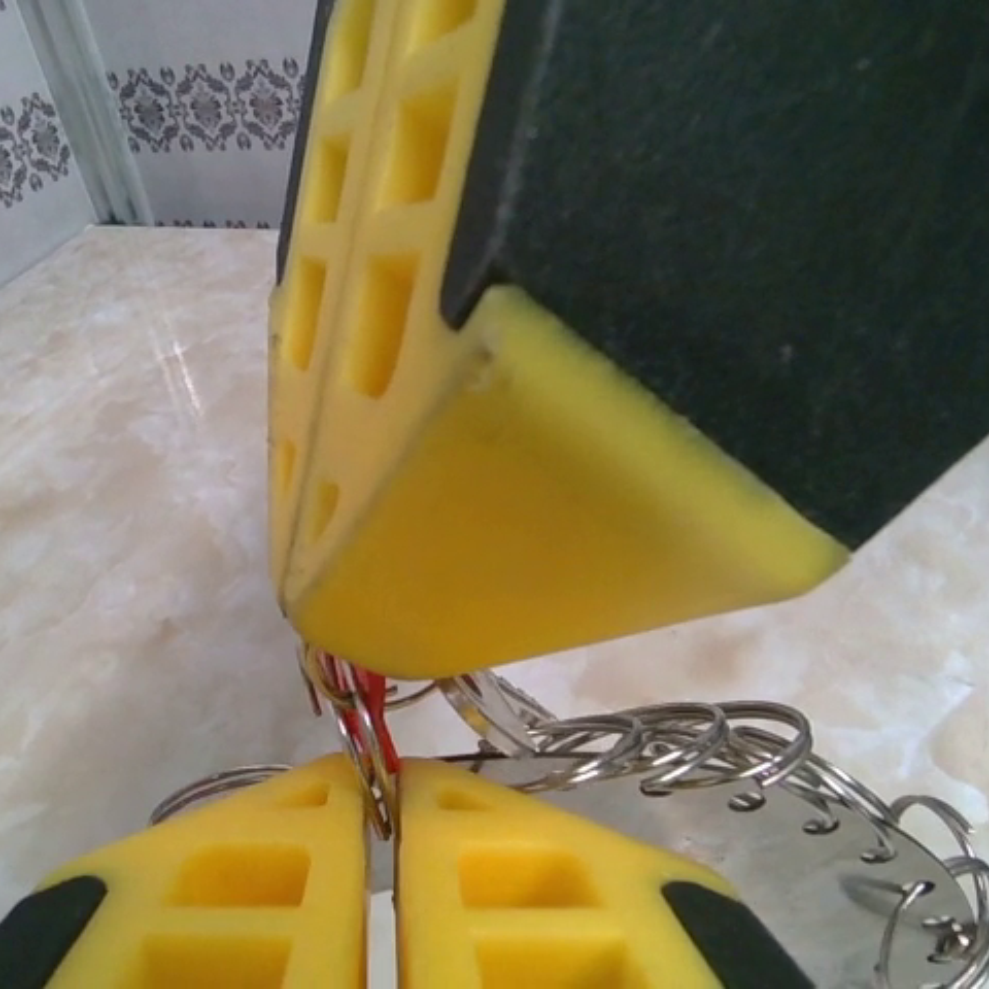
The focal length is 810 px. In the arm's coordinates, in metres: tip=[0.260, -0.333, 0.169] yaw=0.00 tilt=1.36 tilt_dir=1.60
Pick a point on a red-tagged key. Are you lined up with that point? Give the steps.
Red-tagged key: at (357, 728)
Going straight down, the gripper lands at: (384, 797)
Error right in the image ≈ -0.001 m
Error up in the image ≈ 0.003 m
Image right, in the arm's axes = (cos(yaw), sin(yaw)) = (cos(0.00), sin(0.00)) = (1.000, 0.000)
Image up, in the arm's axes = (-sin(yaw), cos(yaw)) = (0.000, 1.000)
Move = error right × image right + error up × image up = -0.001 × (1.000, 0.000) + 0.003 × (0.000, 1.000) = (-0.001, 0.003) m
Goal = tip + move = (0.260, -0.333) + (-0.001, 0.003) = (0.259, -0.330) m
Length of the move = √((-0.001)² + 0.003²) = 0.003 m
Lined up (within 0.02 m)? 0.003 < 0.02, so yes
